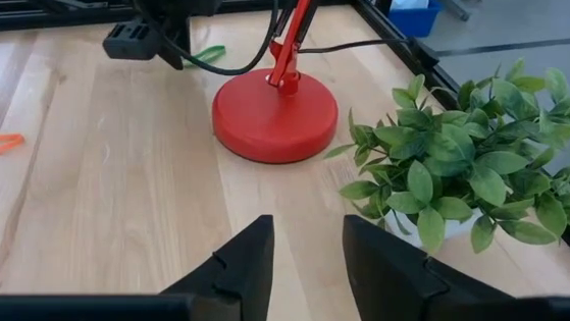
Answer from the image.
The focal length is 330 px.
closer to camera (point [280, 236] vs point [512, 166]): point [512, 166]
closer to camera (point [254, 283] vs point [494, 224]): point [254, 283]
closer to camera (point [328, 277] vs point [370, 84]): point [328, 277]
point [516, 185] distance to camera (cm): 19.5
